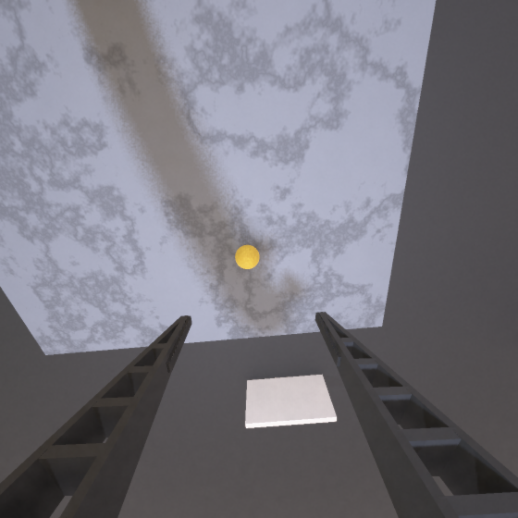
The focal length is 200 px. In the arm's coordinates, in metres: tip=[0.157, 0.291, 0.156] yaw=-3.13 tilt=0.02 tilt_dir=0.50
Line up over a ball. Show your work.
Ball: at (247, 256)
Going straight down, the gripper lands at: (255, 226)
Offset right in the picture ~ -0.013 m
Offset up in the picture ~ -0.041 m
Picture right, in the arm's axes = (cos(yaw), sin(yaw)) = (cos(-3.13), sin(-3.13)) = (-1.000, -0.012)
Picture up, in the arm's axes = (-sin(yaw), cos(yaw)) = (0.012, -1.000)
Move = offset right * picture right + offset up * picture up = -0.013 * (-1.000, -0.012) + (-0.041) * (0.012, -1.000) = (0.013, 0.041) m
Target = tip + move = (0.157, 0.291) + (0.013, 0.041) = (0.170, 0.332) m
Distance to move = sqrt(0.013**2 + 0.041**2) = 0.043 m
Lined up to begin with (within 0.02 m)? 0.043 >= 0.02, so no
